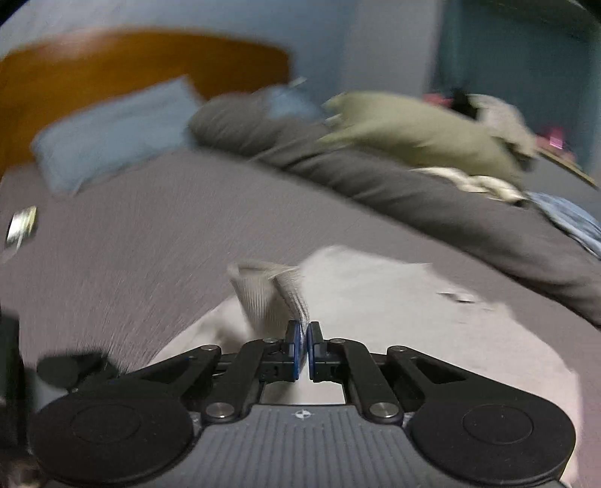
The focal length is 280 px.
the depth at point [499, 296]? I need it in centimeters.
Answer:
42.4
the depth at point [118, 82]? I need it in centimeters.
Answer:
84.2
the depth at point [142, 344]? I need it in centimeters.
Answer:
26.2
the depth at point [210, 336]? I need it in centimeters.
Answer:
29.4
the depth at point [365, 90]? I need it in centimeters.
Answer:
211.6
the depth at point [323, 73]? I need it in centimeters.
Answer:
194.2
